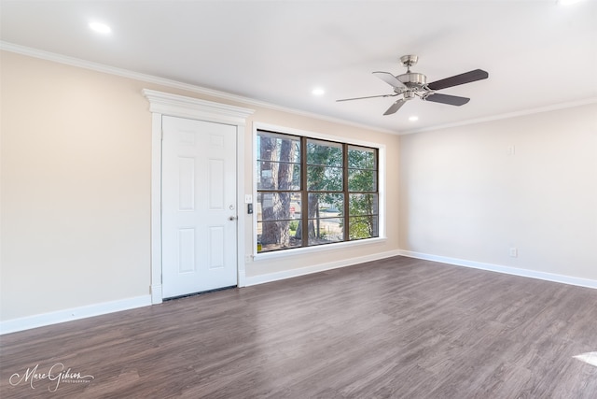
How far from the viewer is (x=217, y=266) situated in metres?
3.90

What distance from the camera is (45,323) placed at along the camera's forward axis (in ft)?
9.25

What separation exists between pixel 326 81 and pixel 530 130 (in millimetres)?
3481

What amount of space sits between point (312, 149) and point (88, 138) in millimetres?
3128

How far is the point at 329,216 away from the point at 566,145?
144 inches

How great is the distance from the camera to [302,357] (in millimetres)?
2307

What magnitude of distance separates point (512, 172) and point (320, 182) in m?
3.12

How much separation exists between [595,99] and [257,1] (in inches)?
188

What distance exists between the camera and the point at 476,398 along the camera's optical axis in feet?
6.05

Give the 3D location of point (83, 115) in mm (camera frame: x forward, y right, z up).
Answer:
(3020, -2212, 864)

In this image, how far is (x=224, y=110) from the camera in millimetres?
3904

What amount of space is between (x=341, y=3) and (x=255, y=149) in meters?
2.44

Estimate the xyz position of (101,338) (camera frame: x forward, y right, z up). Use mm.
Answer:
(2594, -1744, -1229)

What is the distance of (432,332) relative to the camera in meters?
2.74

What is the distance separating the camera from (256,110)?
4.26 meters

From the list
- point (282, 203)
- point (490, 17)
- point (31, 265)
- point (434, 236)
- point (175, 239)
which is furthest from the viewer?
point (434, 236)

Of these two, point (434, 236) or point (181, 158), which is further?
point (434, 236)

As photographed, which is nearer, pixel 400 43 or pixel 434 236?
pixel 400 43

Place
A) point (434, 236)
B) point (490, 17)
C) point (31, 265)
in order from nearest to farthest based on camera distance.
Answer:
point (490, 17) < point (31, 265) < point (434, 236)

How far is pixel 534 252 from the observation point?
15.0 ft

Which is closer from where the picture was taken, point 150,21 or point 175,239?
point 150,21

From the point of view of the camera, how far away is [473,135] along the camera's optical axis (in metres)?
5.21

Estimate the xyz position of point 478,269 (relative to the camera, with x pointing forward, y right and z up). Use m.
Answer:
(5.06, 3.10, -1.21)
